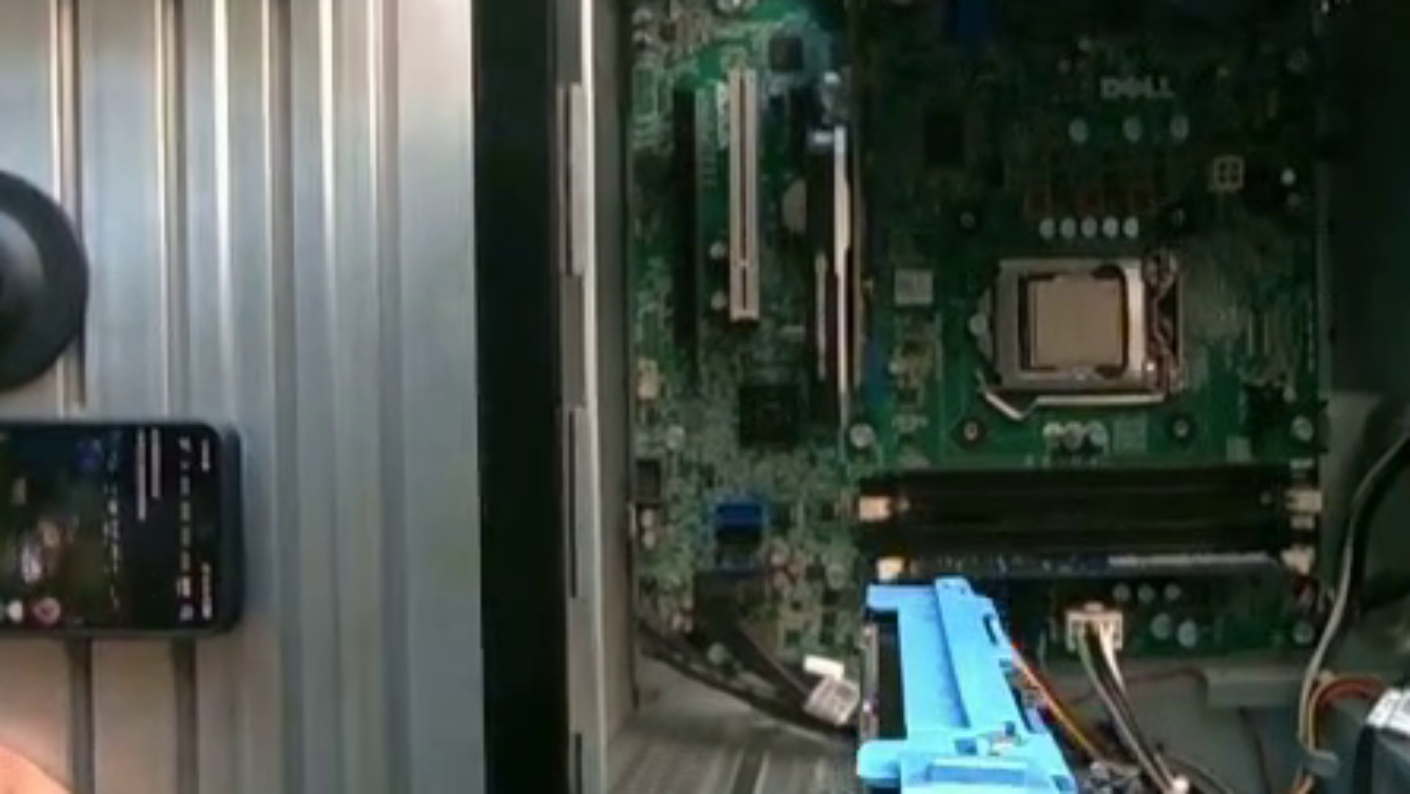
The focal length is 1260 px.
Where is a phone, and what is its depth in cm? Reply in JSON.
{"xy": [67, 526], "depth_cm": 45.0}
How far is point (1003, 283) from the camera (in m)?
0.441
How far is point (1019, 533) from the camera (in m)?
0.439
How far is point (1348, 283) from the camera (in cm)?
44.3
